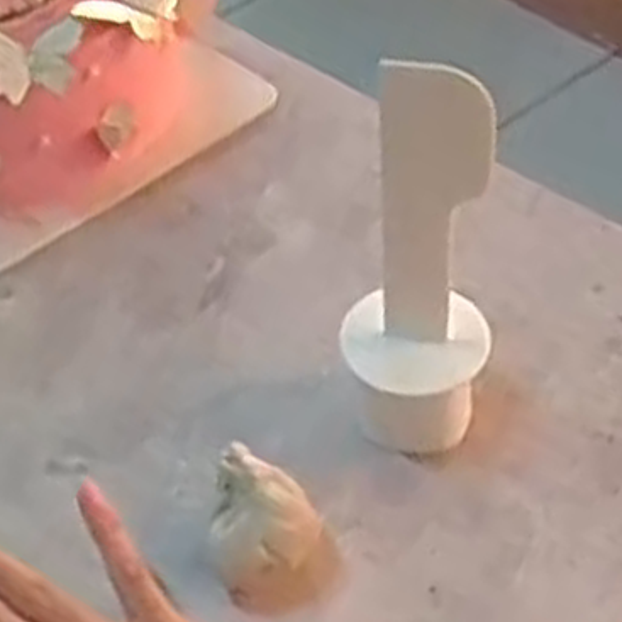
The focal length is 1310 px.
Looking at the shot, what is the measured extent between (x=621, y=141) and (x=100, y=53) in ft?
3.341

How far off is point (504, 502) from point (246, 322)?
142 millimetres

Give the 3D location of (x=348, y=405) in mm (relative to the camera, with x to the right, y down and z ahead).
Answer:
(15, 39, 546)

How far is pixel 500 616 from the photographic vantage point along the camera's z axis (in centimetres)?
48.6

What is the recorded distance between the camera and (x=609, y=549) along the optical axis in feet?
1.645

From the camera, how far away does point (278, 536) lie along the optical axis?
0.479 m

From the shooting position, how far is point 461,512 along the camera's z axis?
20.34 inches

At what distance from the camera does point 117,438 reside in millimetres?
547

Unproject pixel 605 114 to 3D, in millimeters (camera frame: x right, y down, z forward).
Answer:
(338, -225, 1485)

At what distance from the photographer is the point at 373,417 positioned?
1.773ft

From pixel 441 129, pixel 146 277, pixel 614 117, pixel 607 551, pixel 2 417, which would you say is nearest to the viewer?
pixel 441 129

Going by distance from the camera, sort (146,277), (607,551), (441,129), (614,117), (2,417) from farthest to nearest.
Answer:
1. (614,117)
2. (146,277)
3. (2,417)
4. (607,551)
5. (441,129)

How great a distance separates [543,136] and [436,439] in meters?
1.073

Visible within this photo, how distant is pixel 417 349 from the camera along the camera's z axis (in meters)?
0.512

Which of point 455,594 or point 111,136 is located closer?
point 455,594

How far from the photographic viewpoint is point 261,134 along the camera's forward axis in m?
0.666

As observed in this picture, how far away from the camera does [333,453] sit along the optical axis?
20.92 inches

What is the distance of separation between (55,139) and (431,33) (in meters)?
1.135

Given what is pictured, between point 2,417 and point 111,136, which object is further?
point 111,136

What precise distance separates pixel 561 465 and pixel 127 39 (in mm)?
280

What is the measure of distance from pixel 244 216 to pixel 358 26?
43.86 inches

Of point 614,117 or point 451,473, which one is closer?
point 451,473

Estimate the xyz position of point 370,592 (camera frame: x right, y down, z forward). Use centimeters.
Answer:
(2.2, 10.3, 49.4)
